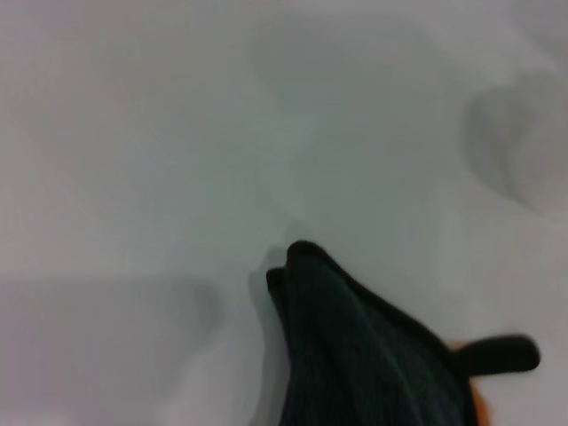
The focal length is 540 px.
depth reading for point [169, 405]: 217mm
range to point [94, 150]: 252mm
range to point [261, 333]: 235mm
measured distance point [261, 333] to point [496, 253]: 125mm
